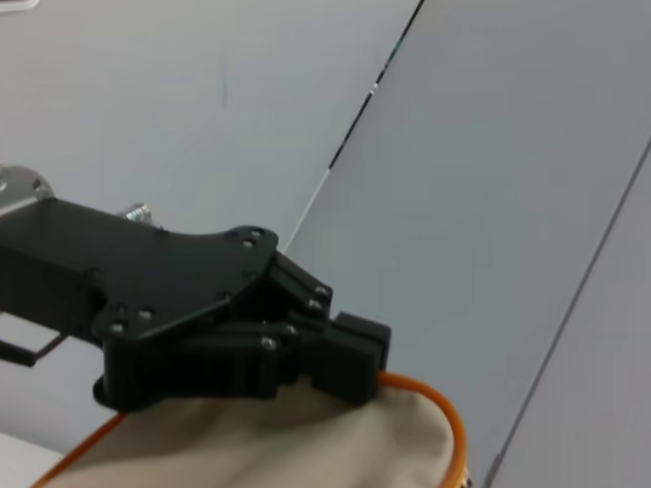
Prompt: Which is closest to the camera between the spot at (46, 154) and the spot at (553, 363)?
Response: the spot at (553, 363)

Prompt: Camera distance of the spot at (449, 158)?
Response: 79.3cm

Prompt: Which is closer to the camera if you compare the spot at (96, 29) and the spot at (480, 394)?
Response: the spot at (480, 394)

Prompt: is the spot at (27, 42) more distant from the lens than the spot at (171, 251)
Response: yep

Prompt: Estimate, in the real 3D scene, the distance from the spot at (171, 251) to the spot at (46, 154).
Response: 57.0cm

